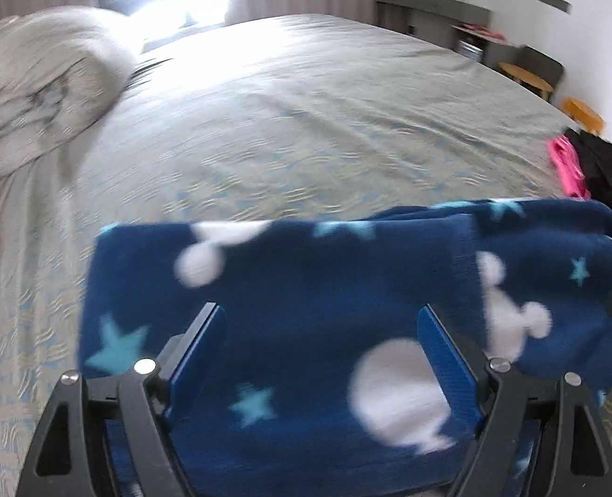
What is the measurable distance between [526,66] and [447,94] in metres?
1.73

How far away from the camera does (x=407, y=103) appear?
413 millimetres

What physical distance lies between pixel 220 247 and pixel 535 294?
0.23 metres

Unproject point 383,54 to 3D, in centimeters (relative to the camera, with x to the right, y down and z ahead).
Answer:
(19.2, -49.2, 59.8)

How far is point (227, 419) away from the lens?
134 mm

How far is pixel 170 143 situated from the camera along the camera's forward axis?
0.39m

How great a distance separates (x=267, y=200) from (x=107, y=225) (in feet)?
0.66

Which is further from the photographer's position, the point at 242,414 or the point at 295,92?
the point at 295,92

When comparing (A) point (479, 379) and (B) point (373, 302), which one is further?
(B) point (373, 302)

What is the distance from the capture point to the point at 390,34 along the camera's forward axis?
2.524 feet

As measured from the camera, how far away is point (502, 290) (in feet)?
0.57

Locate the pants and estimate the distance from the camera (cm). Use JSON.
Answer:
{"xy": [313, 292], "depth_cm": 17.0}

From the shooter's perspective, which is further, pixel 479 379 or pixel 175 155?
pixel 175 155

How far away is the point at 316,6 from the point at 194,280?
2.33 meters

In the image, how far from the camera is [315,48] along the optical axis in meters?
0.65

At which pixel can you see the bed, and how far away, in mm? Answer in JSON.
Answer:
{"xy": [308, 115], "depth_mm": 401}

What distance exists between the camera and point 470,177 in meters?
0.30

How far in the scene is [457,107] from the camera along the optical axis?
40.8 centimetres

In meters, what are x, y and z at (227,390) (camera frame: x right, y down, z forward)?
(-0.044, 0.078, 0.142)

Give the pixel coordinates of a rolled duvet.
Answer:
[28,91]
